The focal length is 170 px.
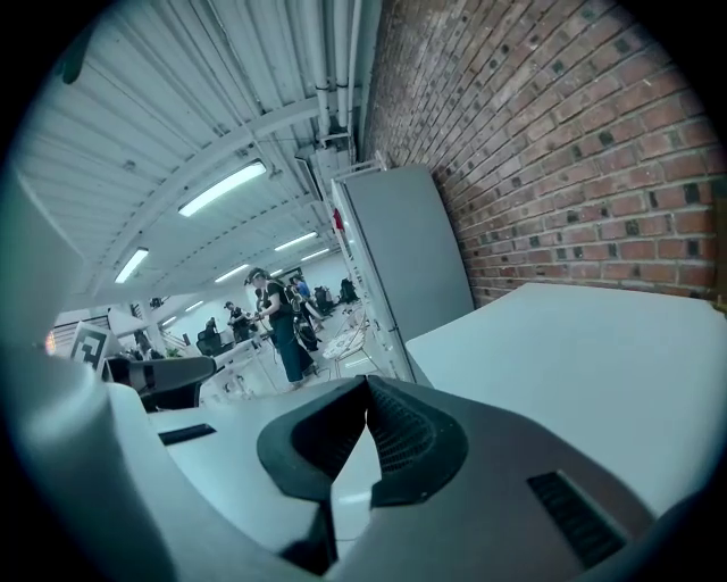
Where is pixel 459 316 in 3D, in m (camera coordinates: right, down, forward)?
(0.537, 0.137, 0.920)

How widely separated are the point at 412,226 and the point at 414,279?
27.6 cm

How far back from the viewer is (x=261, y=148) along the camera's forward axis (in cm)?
142.7

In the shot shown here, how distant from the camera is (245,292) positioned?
148.09 inches

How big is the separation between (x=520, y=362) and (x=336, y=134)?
2.323m

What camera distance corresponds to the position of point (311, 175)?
2.130m

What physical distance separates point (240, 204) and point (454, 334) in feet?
11.706

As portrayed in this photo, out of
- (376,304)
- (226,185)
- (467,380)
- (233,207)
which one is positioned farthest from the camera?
(233,207)

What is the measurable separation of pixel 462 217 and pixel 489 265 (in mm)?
299

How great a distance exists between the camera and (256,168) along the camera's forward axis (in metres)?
1.420

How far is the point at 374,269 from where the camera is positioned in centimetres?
84.6

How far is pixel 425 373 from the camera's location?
38.0 cm

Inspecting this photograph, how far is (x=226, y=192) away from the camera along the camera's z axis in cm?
195.7

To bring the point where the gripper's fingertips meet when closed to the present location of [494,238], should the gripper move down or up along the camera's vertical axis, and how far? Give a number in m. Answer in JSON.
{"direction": "up", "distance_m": 0.313}

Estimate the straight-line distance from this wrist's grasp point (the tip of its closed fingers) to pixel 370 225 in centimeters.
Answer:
82.0

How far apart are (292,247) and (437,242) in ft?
12.120

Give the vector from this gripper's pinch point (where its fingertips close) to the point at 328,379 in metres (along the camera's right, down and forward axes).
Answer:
(-0.457, 0.992, 1.813)

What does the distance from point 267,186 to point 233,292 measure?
282.1 cm

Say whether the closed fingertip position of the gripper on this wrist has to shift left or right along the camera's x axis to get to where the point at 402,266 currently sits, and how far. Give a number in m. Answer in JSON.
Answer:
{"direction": "right", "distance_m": 0.190}

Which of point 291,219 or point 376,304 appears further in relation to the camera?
point 291,219

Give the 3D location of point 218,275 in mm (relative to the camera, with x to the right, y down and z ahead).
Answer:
(-3768, -441, 3530)

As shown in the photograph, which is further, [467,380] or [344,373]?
[344,373]

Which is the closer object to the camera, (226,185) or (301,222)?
(226,185)

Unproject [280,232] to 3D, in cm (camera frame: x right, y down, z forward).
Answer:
(-196.2, -136.5, 349.0)

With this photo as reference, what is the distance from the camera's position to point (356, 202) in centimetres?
80.9

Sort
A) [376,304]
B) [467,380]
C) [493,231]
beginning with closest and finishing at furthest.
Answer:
[467,380] → [493,231] → [376,304]

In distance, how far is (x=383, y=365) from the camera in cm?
179.9
